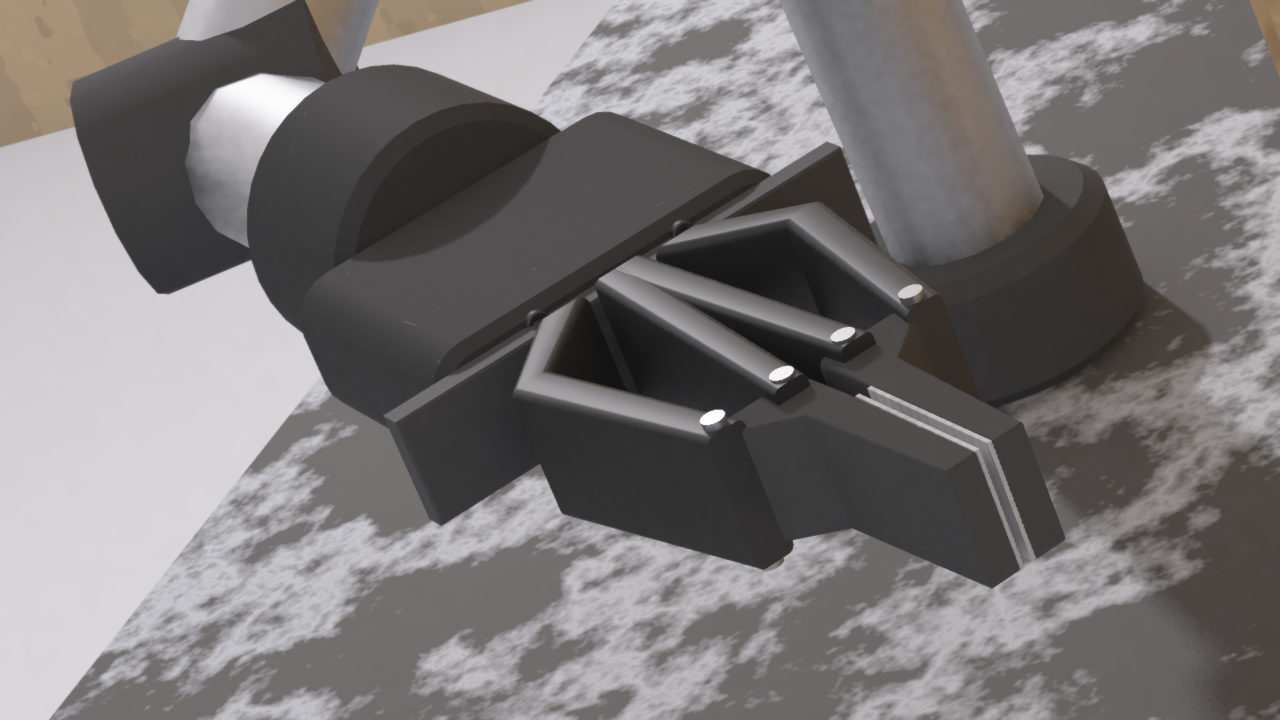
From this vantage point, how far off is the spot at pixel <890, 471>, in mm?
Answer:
The camera is 758 millimeters from the spot at pixel <890, 471>.
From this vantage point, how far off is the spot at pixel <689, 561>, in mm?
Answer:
The camera is 1072 millimeters from the spot at pixel <689, 561>.
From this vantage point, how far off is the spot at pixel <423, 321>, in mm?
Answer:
The camera is 854 millimeters from the spot at pixel <423, 321>.
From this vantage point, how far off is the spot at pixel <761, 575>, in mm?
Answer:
The camera is 1051 millimeters from the spot at pixel <761, 575>.
